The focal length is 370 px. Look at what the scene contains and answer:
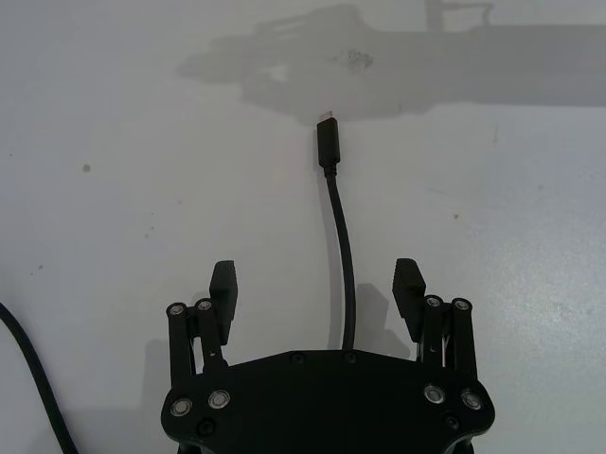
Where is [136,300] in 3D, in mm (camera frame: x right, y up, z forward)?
(-92, -40, 207)

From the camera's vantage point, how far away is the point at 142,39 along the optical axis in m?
0.273

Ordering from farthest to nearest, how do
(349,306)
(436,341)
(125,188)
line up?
(125,188) → (349,306) → (436,341)

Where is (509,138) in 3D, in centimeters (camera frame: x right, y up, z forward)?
(12.1, 5.2, 21.5)

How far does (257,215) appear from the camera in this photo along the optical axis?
0.215m

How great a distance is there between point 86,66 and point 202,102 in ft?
0.326

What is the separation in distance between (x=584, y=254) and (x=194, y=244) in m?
0.207

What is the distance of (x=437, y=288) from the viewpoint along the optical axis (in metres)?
0.189

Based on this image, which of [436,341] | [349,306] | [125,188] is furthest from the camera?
[125,188]

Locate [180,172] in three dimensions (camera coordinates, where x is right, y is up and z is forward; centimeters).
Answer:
(-7.5, 3.5, 23.0)

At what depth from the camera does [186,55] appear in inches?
10.36

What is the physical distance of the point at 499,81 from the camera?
0.230m

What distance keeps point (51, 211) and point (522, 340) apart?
275mm

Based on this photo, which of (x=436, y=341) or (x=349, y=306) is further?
(x=349, y=306)

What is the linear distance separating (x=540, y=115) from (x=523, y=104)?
0.012 meters

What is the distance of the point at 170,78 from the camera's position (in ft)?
0.844

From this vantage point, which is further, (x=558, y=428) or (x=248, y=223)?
(x=248, y=223)

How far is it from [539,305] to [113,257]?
0.231m

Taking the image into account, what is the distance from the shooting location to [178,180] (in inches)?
9.00

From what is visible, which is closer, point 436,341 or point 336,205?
point 436,341

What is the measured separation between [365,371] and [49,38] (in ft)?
1.092

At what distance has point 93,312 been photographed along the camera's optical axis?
207 mm

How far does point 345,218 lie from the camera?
20.9 cm
